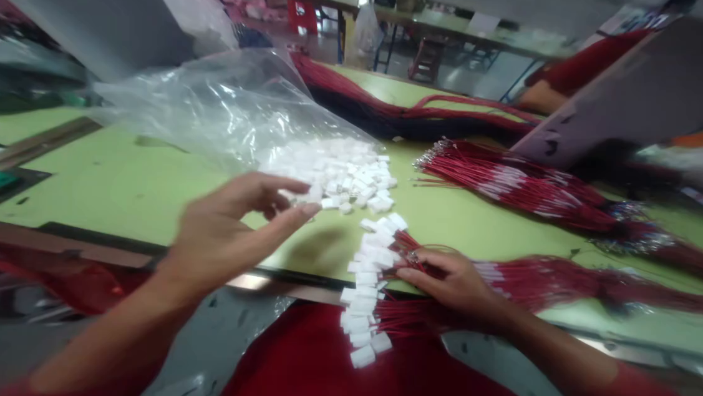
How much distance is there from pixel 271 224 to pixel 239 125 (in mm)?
266

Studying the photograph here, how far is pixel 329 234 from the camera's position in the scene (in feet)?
1.138

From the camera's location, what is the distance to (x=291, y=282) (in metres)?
0.313

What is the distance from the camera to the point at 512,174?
36.9cm

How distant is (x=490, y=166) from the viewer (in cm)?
42.1

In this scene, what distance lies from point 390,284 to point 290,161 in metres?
0.331

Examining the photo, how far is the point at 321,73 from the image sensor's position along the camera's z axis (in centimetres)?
70.8

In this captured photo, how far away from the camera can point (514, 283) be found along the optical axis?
0.269 meters

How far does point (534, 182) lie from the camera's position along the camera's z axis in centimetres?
36.9

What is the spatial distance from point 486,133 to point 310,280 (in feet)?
2.273

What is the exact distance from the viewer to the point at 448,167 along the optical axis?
0.428 m

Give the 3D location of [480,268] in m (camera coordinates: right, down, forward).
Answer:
(0.196, 0.142, 0.272)

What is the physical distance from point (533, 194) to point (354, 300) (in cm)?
40.8

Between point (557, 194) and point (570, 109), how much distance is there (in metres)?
0.211

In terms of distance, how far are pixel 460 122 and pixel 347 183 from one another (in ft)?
1.543

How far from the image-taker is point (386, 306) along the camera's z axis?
0.851 ft

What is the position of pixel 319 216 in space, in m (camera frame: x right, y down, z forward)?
(-0.056, 0.046, 0.375)

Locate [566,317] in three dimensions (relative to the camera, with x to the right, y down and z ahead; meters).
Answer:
(0.344, 0.256, 0.267)
